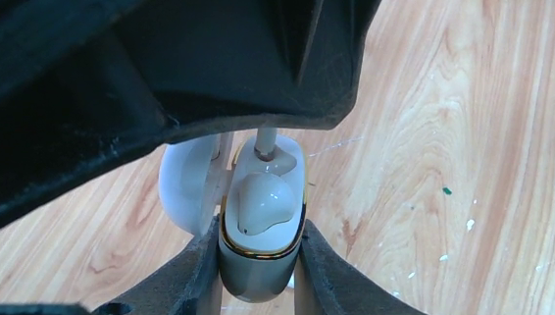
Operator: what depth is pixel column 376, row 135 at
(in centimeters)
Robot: 30.6cm
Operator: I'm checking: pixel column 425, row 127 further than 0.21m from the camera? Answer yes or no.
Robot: Yes
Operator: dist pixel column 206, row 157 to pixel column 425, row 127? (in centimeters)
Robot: 23.1cm
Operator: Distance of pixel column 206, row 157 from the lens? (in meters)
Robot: 0.104m
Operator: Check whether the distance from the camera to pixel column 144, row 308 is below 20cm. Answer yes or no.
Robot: Yes
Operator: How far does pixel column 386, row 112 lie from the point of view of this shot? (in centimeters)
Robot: 31.5cm
